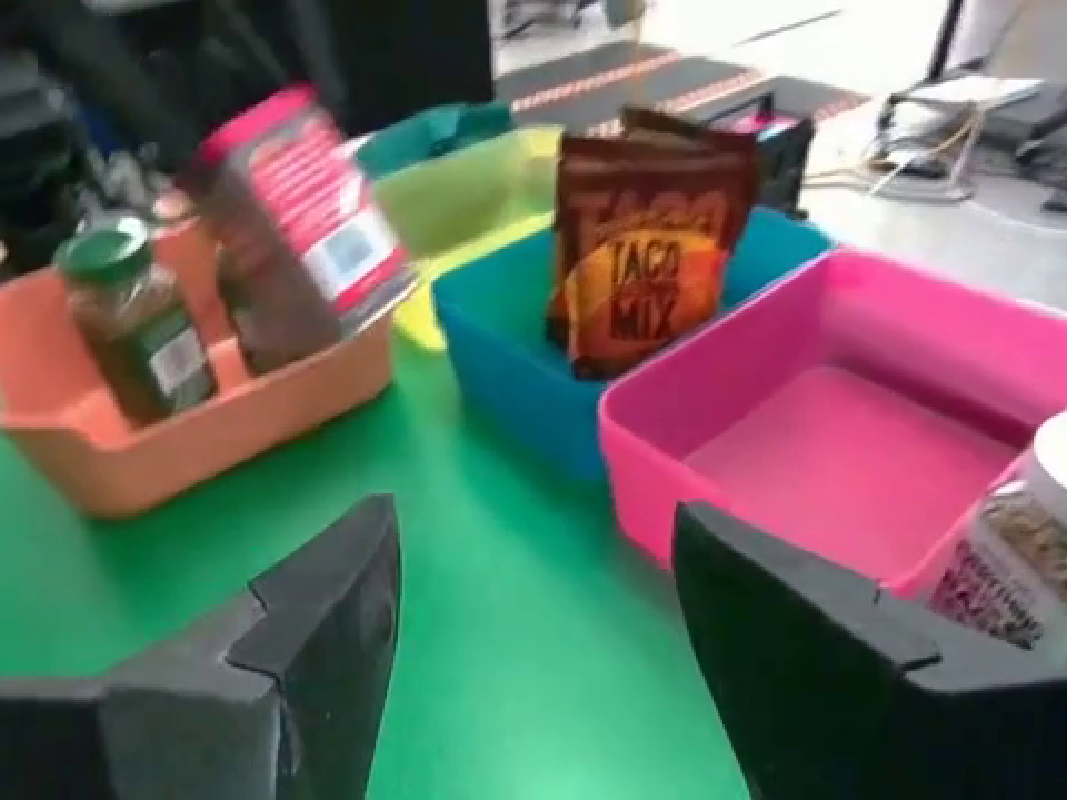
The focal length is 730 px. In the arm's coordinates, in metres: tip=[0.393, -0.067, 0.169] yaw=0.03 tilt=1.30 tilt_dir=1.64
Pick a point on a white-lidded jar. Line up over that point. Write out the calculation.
White-lidded jar: pixel (1059, 576)
Spot straight below the gripper: below the picture
Offset right in the picture ≈ 0.139 m
Offset up in the picture ≈ 0.053 m
Picture right, in the arm's axes = (cos(yaw), sin(yaw)) = (cos(0.03), sin(0.03)) = (1.000, 0.030)
Picture up, in the arm's axes = (-sin(yaw), cos(yaw)) = (-0.030, 1.000)
Move = offset right × picture right + offset up × picture up = 0.139 × (1.000, 0.030) + 0.053 × (-0.030, 1.000) = (0.137, 0.057) m
New position = tip + move = (0.393, -0.067) + (0.137, 0.057) = (0.530, -0.010) m
Length of the move = √(0.137² + 0.057²) = 0.148 m
Lined up before moving (within 0.02 m)? 0.148 ≥ 0.02, so no
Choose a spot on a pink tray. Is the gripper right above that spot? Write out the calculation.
Pink tray: pixel (843, 410)
Spot straight below the gripper: below the picture
Offset right in the picture ≈ 0.158 m
Offset up in the picture ≈ 0.217 m
Picture right, in the arm's axes = (cos(yaw), sin(yaw)) = (cos(0.03), sin(0.03)) = (1.000, 0.030)
Picture up, in the arm's axes = (-sin(yaw), cos(yaw)) = (-0.030, 1.000)
Move = offset right × picture right + offset up × picture up = 0.158 × (1.000, 0.030) + 0.217 × (-0.030, 1.000) = (0.151, 0.222) m
New position = tip + move = (0.393, -0.067) + (0.151, 0.222) = (0.544, 0.155) m
Length of the move = √(0.151² + 0.222²) = 0.268 m
Lined up (within 0.02 m)? 0.268 ≥ 0.02, so no
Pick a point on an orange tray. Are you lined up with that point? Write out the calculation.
Orange tray: pixel (116, 467)
Spot straight below the gripper: below the picture
Offset right in the picture ≈ -0.187 m
Offset up in the picture ≈ 0.166 m
Picture right, in the arm's axes = (cos(yaw), sin(yaw)) = (cos(0.03), sin(0.03)) = (1.000, 0.030)
Picture up, in the arm's axes = (-sin(yaw), cos(yaw)) = (-0.030, 1.000)
Move = offset right × picture right + offset up × picture up = -0.187 × (1.000, 0.030) + 0.166 × (-0.030, 1.000) = (-0.192, 0.160) m
New position = tip + move = (0.393, -0.067) + (-0.192, 0.160) = (0.201, 0.093) m
Length of the move = √((-0.192)² + 0.160²) = 0.250 m
Lined up (within 0.02 m)? 0.250 ≥ 0.02, so no
